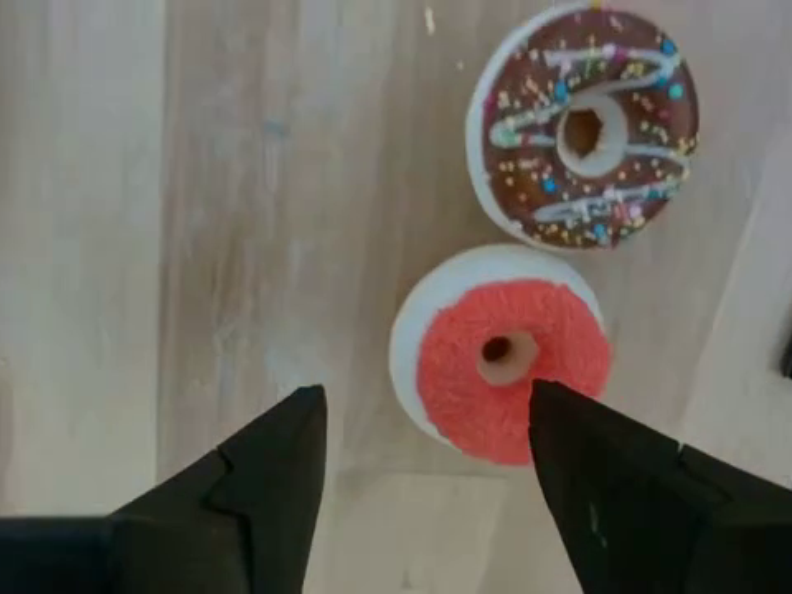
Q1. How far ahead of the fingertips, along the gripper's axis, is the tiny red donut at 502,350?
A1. Roughly 17 mm.

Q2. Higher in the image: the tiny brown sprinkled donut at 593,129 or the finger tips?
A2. The tiny brown sprinkled donut at 593,129 is higher in the image.

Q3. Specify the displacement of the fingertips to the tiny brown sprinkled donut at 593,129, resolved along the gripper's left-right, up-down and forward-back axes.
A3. To get to the tiny brown sprinkled donut at 593,129: 38 mm to the right, 51 mm up and 27 mm forward.

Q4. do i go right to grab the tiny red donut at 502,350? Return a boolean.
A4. True

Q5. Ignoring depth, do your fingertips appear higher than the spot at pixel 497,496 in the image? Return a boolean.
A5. True.

